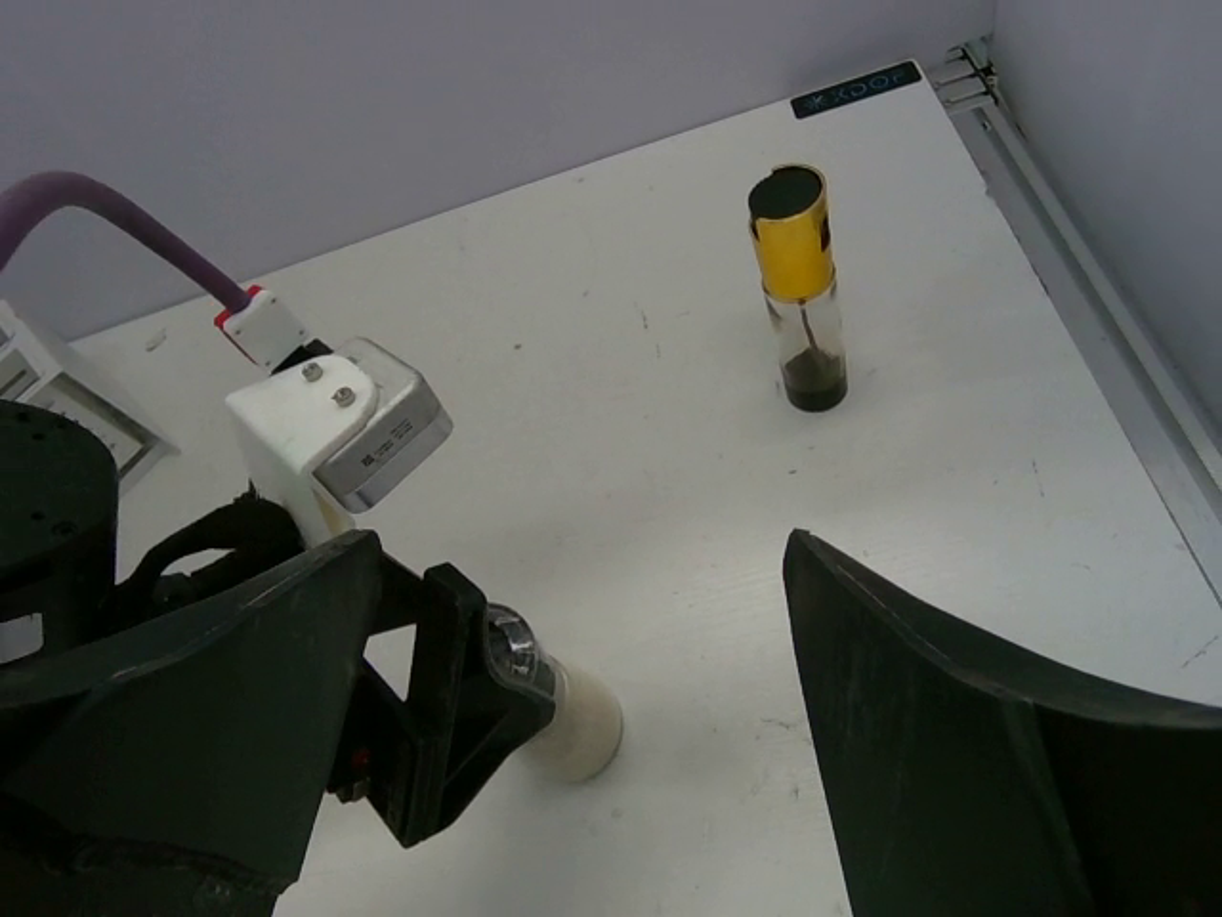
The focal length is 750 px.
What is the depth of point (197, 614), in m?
0.099
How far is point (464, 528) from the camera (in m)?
0.556
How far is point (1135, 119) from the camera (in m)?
0.467
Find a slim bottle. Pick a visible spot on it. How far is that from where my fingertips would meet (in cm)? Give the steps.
Where the fingertips would meet: pixel (579, 553), depth ≈ 14.9 cm
Slim bottle: pixel (791, 230), depth ≈ 38.1 cm
Forward = object depth - fingertip depth = 38.1 - 14.9 = 23.2 cm
Right of the fingertips ≈ 9.8 cm
Down from the fingertips ≈ -13.9 cm
Distance = √(forward² + right² + down²) = √(23.2² + 9.8² + (-13.9)²) = 28.8 cm
